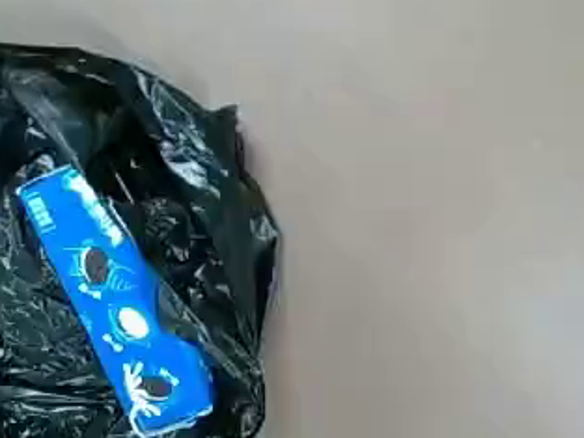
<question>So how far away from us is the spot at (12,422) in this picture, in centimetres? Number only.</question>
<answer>51.0</answer>
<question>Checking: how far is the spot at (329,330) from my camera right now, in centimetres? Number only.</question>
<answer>50.7</answer>
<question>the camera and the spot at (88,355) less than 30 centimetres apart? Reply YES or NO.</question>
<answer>NO.</answer>
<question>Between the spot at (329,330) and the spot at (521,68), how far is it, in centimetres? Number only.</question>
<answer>21.6</answer>
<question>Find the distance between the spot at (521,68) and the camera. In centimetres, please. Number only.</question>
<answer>47.9</answer>
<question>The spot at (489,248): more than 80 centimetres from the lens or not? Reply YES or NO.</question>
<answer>NO.</answer>
